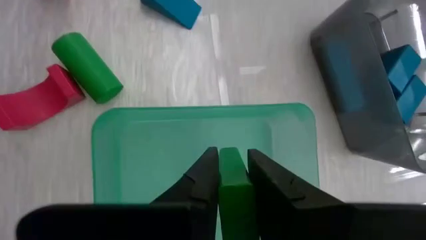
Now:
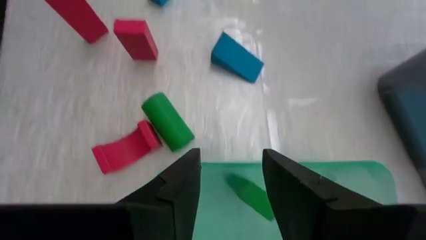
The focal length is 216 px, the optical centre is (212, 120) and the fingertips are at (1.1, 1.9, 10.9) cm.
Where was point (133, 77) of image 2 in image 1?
[41, 14]
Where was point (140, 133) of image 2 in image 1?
[52, 81]
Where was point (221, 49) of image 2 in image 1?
out of view
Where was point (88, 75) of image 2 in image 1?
out of view
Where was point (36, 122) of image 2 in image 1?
out of view
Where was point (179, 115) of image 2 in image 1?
[102, 60]
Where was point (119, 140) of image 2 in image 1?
[24, 90]
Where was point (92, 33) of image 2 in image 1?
out of view
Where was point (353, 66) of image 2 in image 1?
[290, 17]
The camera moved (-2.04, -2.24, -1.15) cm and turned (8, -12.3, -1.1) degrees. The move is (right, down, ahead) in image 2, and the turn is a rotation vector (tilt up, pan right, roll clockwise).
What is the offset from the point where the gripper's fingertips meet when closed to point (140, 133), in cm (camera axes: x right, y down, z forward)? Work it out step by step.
In image 1: (52, 81)
Lens distortion: small
Corrected for the turn = (52, 81) rotated by (-8, 12.3, 1.1) degrees = (117, 112)
Shift in x = 117 − 140 = -23 px
Pixels from centre = 117 − 212 = -95 px
Depth = (focal length × move right − pixels from centre × move ahead) / shift = (216 × (-2.04) − (-95) × (-1.15)) / (-23) = (-440.64 − 109.25) / (-23) = -549.89 / (-23) = 23.9 cm
Right of the camera = (x − centre x) × depth / focal length = (140 − 212) × 23.9 / 216 = -8.0 cm
Down from the camera = (y − centre y) × depth / focal length = (133 − 120) × 23.9 / 216 = 1.4 cm
Offset = (right, down, depth) − fingertips = (-8.0, 1.4, 23.9) − (1.1, 1.9, 10.9) = (-9.1, -0.5, 13.0) cm
If I closed now, would that point be between the fingertips? no
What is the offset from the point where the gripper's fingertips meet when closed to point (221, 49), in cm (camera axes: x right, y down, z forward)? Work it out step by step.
In image 1: out of view, so can't triangulate
Depth ≈ 25.0 cm
Right of the camera = (x − centre x) × depth / focal length = (221 − 212) × 25.0 / 216 = 1.0 cm
Down from the camera = (y − centre y) × depth / focal length = (49 − 120) × 25.0 / 216 = -8.2 cm
Offset = (right, down, depth) − fingertips = (1.0, -8.2, 25.0) − (1.1, 1.9, 10.9) = (-0.1, -10.1, 14.1) cm
If I closed now, would that point be between the fingertips? no
